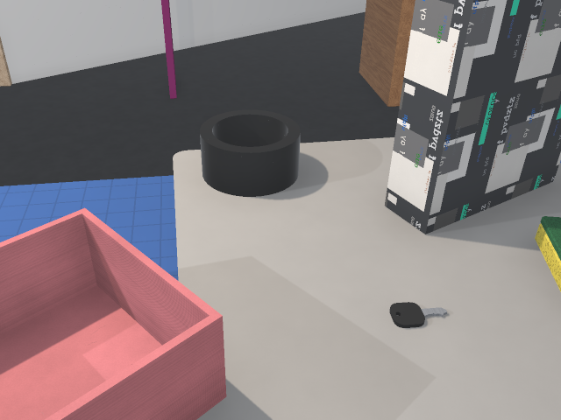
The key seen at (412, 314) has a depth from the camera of 40.1 cm.
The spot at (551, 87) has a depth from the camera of 48.6 cm.
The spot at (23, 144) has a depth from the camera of 245.4 cm.
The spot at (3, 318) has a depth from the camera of 37.2 cm.
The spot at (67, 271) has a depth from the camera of 39.5 cm.
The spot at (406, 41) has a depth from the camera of 272.6 cm.
